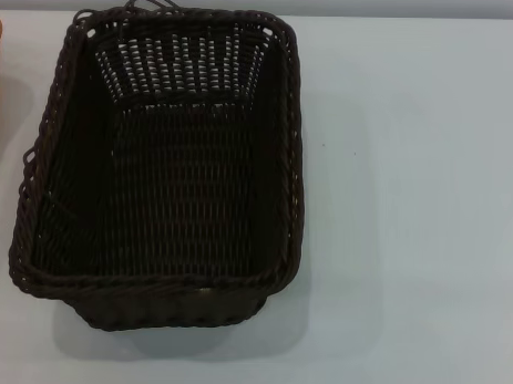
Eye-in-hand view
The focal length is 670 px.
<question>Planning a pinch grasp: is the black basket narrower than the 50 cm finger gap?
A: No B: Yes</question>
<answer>B</answer>
